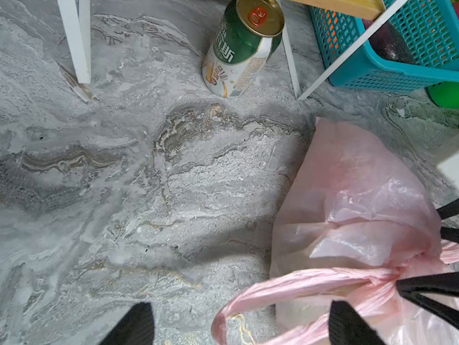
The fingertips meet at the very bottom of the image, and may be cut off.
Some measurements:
[request] Say whether the can is less than 120 mm from the pincer tips. Reply YES or NO.
[reply] NO.
